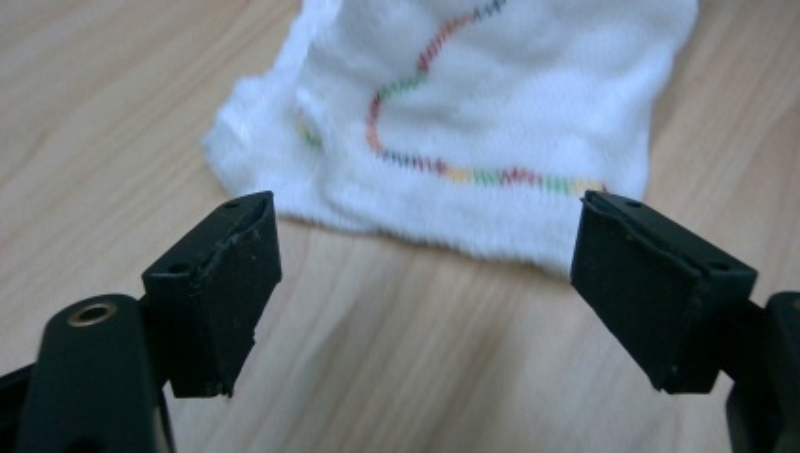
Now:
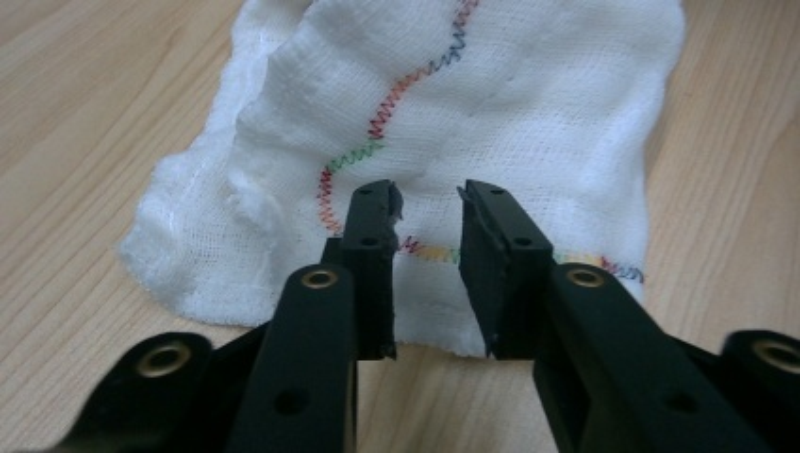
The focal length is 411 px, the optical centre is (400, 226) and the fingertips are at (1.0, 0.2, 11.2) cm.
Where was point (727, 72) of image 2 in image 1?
[737, 64]
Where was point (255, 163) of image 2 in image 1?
[319, 85]
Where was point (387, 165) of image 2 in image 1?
[429, 98]
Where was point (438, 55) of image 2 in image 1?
[483, 4]
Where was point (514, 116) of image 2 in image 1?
[538, 67]
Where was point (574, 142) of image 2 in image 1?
[588, 93]
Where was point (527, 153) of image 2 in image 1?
[547, 99]
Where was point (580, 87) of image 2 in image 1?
[598, 49]
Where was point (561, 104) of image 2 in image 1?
[580, 61]
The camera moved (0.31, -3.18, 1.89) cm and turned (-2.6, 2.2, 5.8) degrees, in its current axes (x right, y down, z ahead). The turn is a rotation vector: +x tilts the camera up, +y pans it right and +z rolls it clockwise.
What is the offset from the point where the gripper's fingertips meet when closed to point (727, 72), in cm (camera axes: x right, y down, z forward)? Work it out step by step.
Same point in image 1: (737, 64)
Lens distortion: small
Without the rotation = (737, 64) rotated by (2.6, -2.2, -5.8) degrees = (699, 15)
Parallax in y = 15 − 72 = -57 px
Pixels from centre = 15 − 226 = -211 px
Depth = (focal length × move down − pixels from centre × move ahead) / parallax = (411 × (-3.18) − (-211) × 1.89) / (-57) = (-1306.98 − (-398.79)) / (-57) = -908.19 / (-57) = 15.9 cm
Right of the camera ≈ 12.8 cm
Down from the camera ≈ -6.1 cm
From the fingertips = (right, down, depth) − fingertips = (12.8, -6.1, 15.9) − (1.0, 0.2, 11.2) = (11.8, -6.3, 4.7) cm
Would the fingertips close on that exact spot? no
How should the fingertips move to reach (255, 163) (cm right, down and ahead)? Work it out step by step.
Same point in image 1: (319, 85)
Lens distortion: small
Without the rotation = (319, 85) rotated by (2.6, -2.2, -5.8) degrees = (286, 72)
Parallax in y = 72 − 163 = -91 px
Pixels from centre = 72 − 226 = -154 px
Depth = (focal length × move down − pixels from centre × move ahead) / parallax = (411 × (-3.18) − (-154) × 1.89) / (-91) = (-1306.98 − (-291.06)) / (-91) = -1015.92 / (-91) = 11.2 cm
Right of the camera = (x − centre x) × depth / focal length = (255 − 400) × 11.2 / 411 = -4.0 cm
Down from the camera = (y − centre y) × depth / focal length = (163 − 226) × 11.2 / 411 = -1.7 cm
From the fingertips = (right, down, depth) − fingertips = (-4.0, -1.7, 11.2) − (1.0, 0.2, 11.2) = (-5.0, -1.9, 0.0) cm
Would the fingertips close on that exact spot? no
